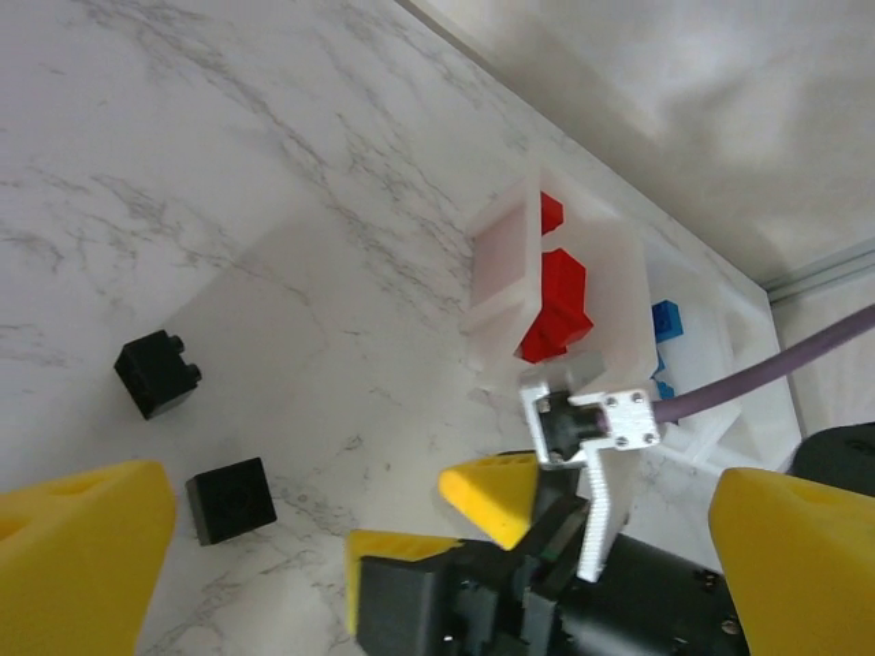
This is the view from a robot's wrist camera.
### Looking at the gripper, is the red-filled container at pixel (492, 267) off to its left or its right?
Right.

### In gripper-forward terms, how far away is the red-filled container at pixel (492, 267) from the tips (mm)?
Approximately 308 mm.

